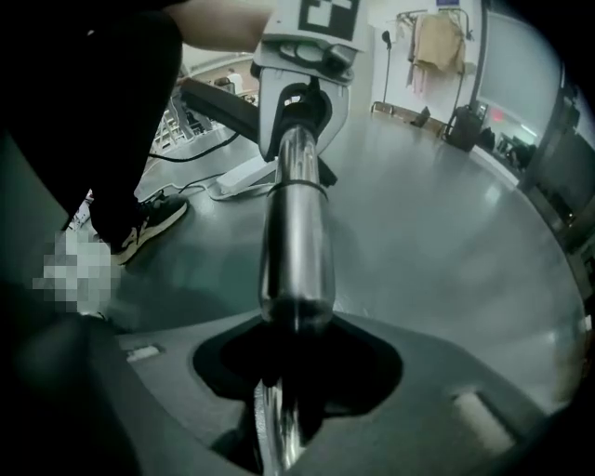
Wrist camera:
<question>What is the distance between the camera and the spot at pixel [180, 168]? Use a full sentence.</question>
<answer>The distance from the camera to the spot at pixel [180, 168] is 60.6 centimeters.</answer>
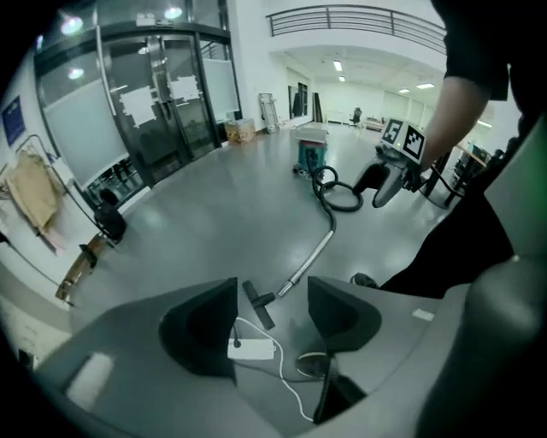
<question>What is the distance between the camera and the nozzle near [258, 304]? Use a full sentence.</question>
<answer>The distance from the camera to the nozzle near [258, 304] is 55.4 centimeters.</answer>
